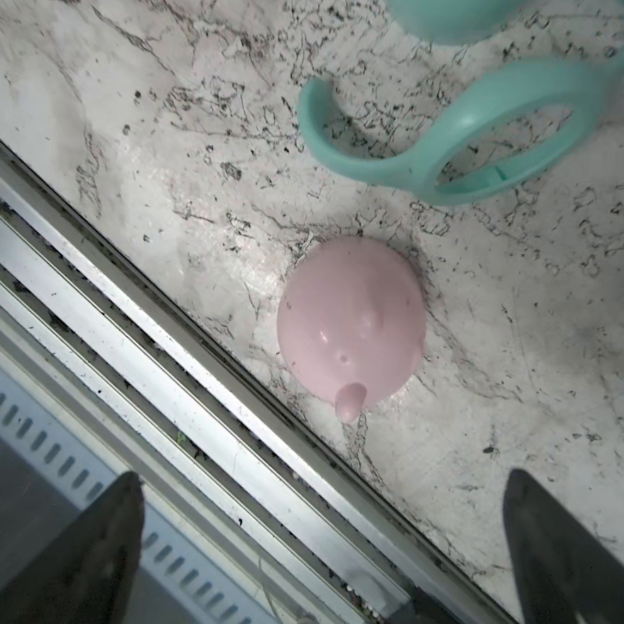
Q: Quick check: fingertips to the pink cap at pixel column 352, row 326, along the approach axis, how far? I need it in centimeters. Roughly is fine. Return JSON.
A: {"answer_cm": 7}
